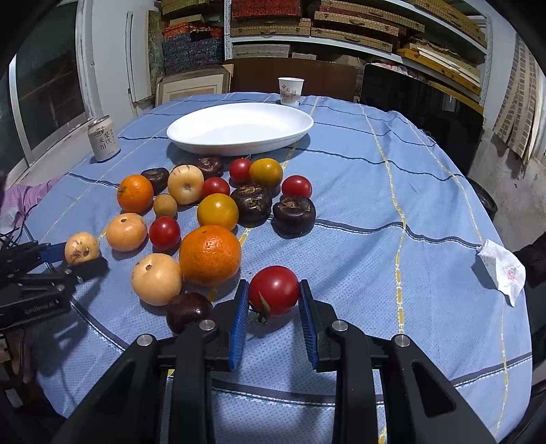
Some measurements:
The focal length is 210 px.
Depth check: which is nearer the camera, the red tomato at (275, 282) or the smooth orange fruit at (209, 259)? Tell me briefly.
The red tomato, I think.

Planning a pinch grasp: is the red tomato at (275, 282) narrower than the 0.47 in finger gap? Reply YES or NO.
NO

